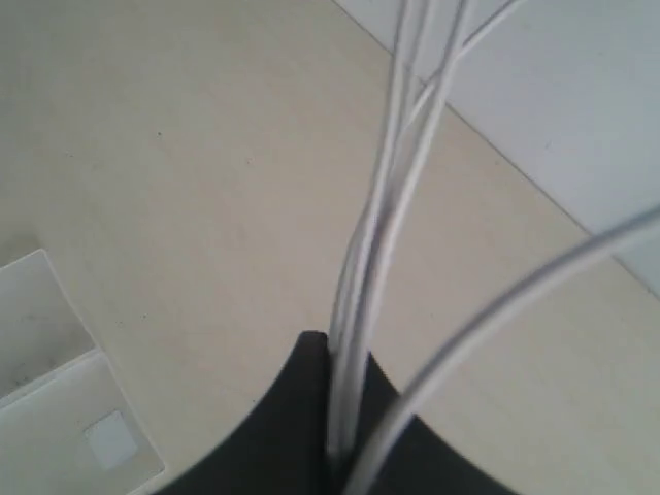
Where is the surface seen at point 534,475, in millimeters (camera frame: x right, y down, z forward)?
(151, 182, 375)

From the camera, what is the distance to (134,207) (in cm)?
43.0

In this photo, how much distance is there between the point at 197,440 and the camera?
1.142 ft

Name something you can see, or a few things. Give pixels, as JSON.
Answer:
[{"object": "clear case", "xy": [62, 414]}]

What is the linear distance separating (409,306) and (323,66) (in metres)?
0.282

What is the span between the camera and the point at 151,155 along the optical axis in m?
0.459

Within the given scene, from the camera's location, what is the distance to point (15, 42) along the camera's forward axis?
0.500 m

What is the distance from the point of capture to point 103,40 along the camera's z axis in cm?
52.0

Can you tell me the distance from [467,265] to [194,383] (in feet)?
0.819

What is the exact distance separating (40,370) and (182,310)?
100 millimetres

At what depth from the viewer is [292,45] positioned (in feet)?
1.843

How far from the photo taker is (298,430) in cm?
7.6

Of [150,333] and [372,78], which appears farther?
[372,78]

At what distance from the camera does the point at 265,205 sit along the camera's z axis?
0.452m

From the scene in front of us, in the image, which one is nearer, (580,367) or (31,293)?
(31,293)

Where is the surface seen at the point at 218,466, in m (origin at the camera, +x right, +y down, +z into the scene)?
(-0.014, 0.031, 0.066)

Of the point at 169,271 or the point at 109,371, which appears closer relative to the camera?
the point at 109,371
